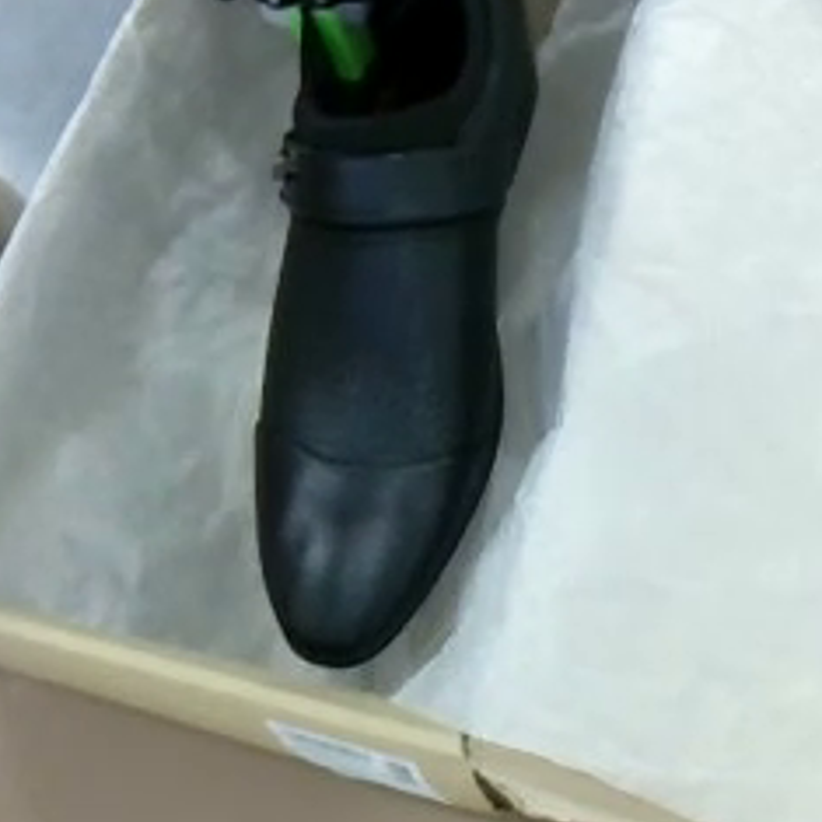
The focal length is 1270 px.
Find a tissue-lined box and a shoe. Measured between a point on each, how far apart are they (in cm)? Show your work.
Tissue-lined box: pixel (348, 732), depth ≈ 35.5 cm
Shoe: pixel (379, 407), depth ≈ 40.5 cm
Difference in the image plane ≈ 9.9 cm
Depth difference = 40.5 - 35.5 = 5.0 cm
Distance = sqrt(difference in the image plane^2 + depth difference^2) = sqrt(9.9^2 + 5.0^2) = 11.1 cm
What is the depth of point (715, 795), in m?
0.356
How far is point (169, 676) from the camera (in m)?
0.373
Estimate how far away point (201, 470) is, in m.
0.533
